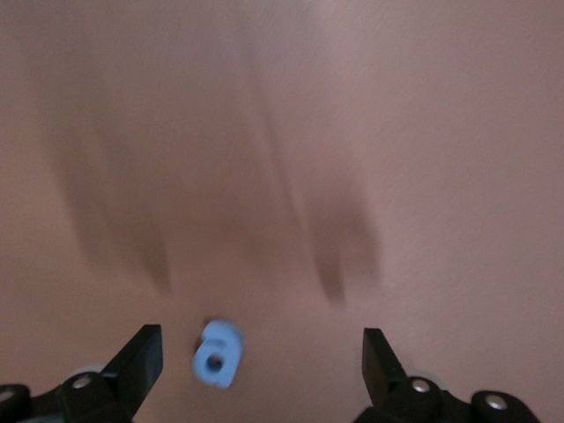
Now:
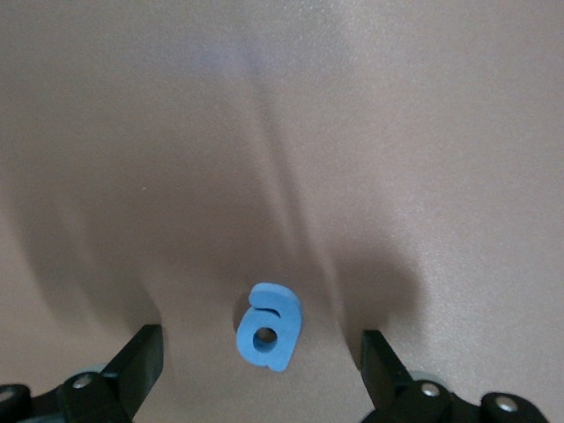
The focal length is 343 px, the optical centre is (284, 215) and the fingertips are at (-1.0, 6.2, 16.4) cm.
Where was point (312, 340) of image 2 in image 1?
[249, 364]
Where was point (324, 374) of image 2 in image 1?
[260, 390]
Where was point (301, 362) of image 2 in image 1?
[242, 381]
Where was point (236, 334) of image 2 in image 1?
[195, 358]
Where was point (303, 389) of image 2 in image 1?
[244, 401]
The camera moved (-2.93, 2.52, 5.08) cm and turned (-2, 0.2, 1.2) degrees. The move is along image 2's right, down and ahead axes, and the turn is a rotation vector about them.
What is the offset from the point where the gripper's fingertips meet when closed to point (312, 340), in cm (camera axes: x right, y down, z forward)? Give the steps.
Match in image 1: (249, 364)
Lens distortion: small
Corrected for the turn = (249, 364) rotated by (2, -0.2, -1.2) degrees = (251, 351)
Parallax in x = 251 - 312 = -61 px
Pixels from centre = 251 - 284 = -33 px
Depth = (focal length × move right - pixels from centre × move ahead) / parallax = (343 × (-2.93) - (-33) × 5.08) / (-61) = (-1004.99 - (-167.64)) / (-61) = -837.35 / (-61) = 13.7 cm
Right of the camera = (x - centre x) × depth / focal length = (312 - 284) × 13.7 / 343 = 1.1 cm
Down from the camera = (y - centre y) × depth / focal length = (340 - 215) × 13.7 / 343 = 5.0 cm
From the fingertips = (right, down, depth) - fingertips = (1.1, 5.0, 13.7) - (-1.0, 6.2, 16.4) = (2.1, -1.2, -2.7) cm
Between the fingers? maybe
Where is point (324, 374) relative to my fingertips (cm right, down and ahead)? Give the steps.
Match in image 1: (260, 390)
Lens distortion: small
Corrected for the turn = (260, 390) rotated by (2, -0.2, -1.2) degrees = (263, 376)
Parallax in x = 263 - 324 = -61 px
Pixels from centre = 263 - 284 = -21 px
Depth = (focal length × move right - pixels from centre × move ahead) / parallax = (343 × (-2.93) - (-21) × 5.08) / (-61) = (-1004.99 - (-106.68)) / (-61) = -898.31 / (-61) = 14.7 cm
Right of the camera = (x - centre x) × depth / focal length = (324 - 284) × 14.7 / 343 = 1.7 cm
Down from the camera = (y - centre y) × depth / focal length = (374 - 215) × 14.7 / 343 = 6.8 cm
From the fingertips = (right, down, depth) - fingertips = (1.7, 6.8, 14.7) - (-1.0, 6.2, 16.4) = (2.7, 0.6, -1.7) cm
Between the fingers? maybe
